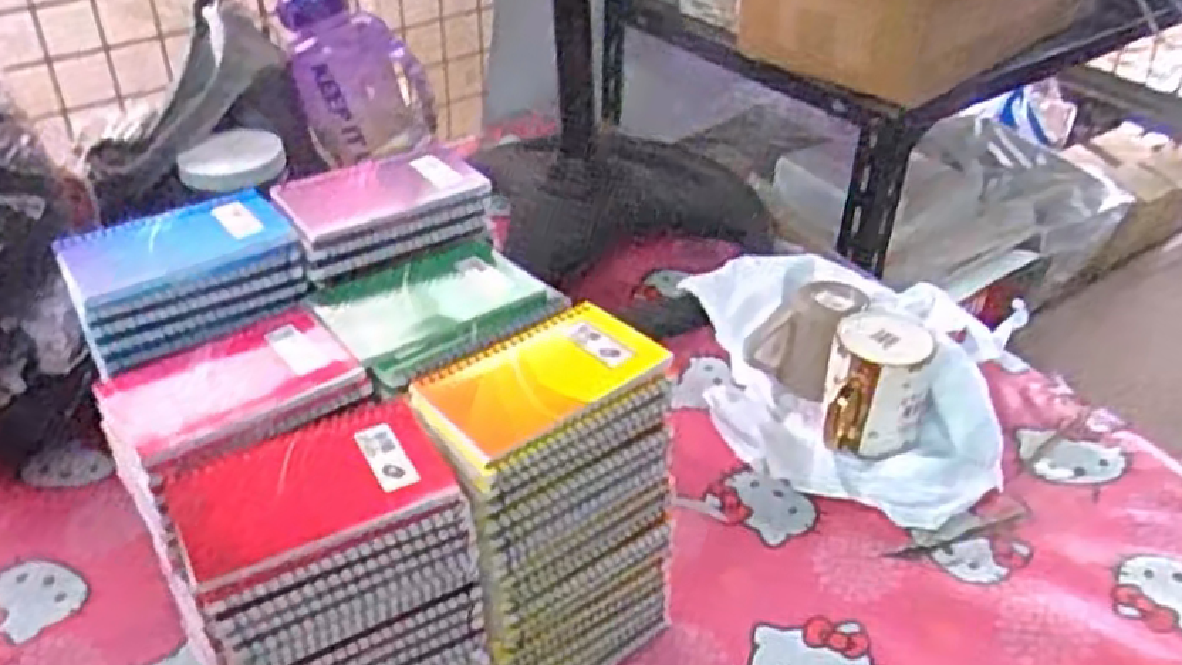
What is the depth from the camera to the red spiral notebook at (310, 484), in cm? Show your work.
Edge pixels: (176, 537), (433, 444)
Real size across the line of sight ≈ 14.1 cm
Apparent size = √((433 − 176)² + (537 − 444)²) = 273 px
Focal length ≈ 1050 px
Depth = focal length × real size ÷ apparent size = 1050 × 14.1 ÷ 273 = 54.2 cm
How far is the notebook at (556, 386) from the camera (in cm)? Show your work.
Edge pixels: (440, 437), (633, 328)
Real size across the line of sight ≈ 12.9 cm
Apparent size = √((633 − 440)² + (437 − 328)²) = 222 px
Depth = focal length × real size ÷ apparent size = 1050 × 12.9 ÷ 222 = 61.0 cm
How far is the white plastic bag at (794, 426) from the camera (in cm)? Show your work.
Edge pixels: (700, 393), (990, 393)
Real size across the line of sight ≈ 25.1 cm
Apparent size = 990 − 700 = 290 px
Depth = focal length × real size ÷ apparent size = 1050 × 25.1 ÷ 290 = 90.9 cm
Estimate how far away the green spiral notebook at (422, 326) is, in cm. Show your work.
Edge pixels: (308, 303), (569, 302)
Real size across the line of sight ≈ 16.8 cm
Apparent size = √((569 − 308)² + (303 − 302)²) = 261 px
Depth = focal length × real size ÷ apparent size = 1050 × 16.8 ÷ 261 = 67.6 cm
